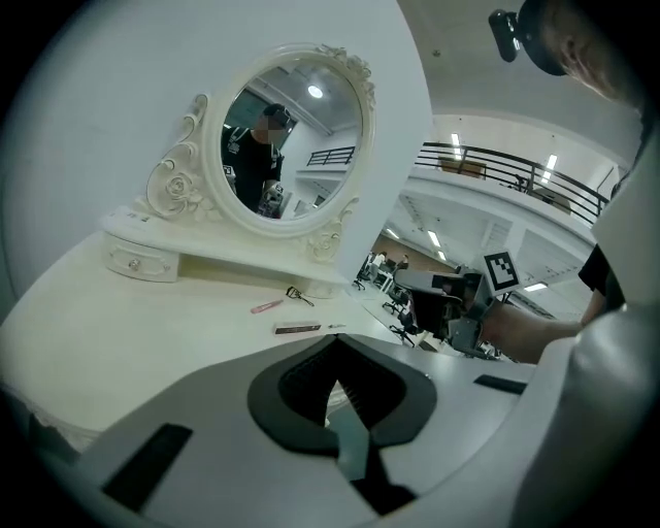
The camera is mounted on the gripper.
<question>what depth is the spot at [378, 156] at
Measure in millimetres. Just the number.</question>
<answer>585</answer>
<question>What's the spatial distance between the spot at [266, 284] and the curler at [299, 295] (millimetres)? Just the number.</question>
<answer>117</answer>
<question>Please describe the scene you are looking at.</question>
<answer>You are facing an ornate dressing table with an oval mirror and a few small items lying on its top. Behind it is a large indoor space with desks, office chairs and an upper level. A person stands close by on the right, and someone in dark clothes appears in the mirror.</answer>
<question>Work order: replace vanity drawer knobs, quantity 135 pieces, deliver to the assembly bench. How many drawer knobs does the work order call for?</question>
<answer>135 pieces</answer>
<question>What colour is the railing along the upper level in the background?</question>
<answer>The railing is black.</answer>
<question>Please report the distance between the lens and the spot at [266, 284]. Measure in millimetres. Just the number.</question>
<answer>485</answer>
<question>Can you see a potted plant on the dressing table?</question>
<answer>No, there is no potted plant on the dressing table.</answer>
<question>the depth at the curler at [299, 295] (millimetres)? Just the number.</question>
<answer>520</answer>
